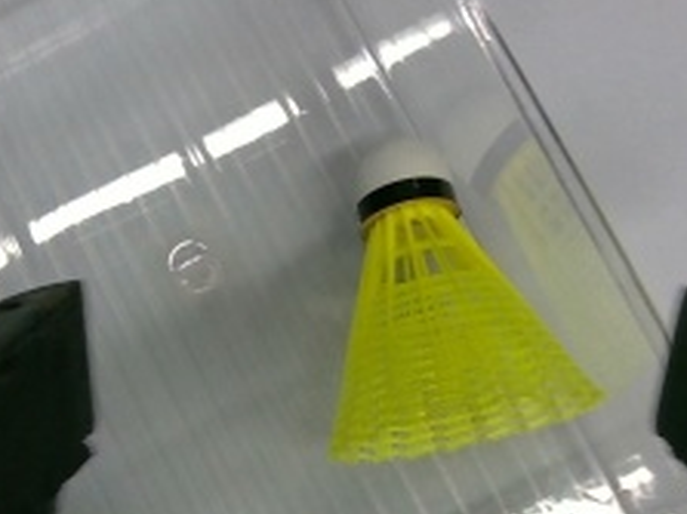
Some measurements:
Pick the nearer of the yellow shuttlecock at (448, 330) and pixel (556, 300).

the yellow shuttlecock at (448, 330)

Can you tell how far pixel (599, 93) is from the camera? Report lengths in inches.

7.9 inches

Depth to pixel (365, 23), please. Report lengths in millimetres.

203 millimetres

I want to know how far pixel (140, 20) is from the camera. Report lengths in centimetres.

20.4 centimetres

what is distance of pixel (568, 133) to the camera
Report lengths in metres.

0.199 metres

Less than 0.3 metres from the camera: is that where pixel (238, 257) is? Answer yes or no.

yes

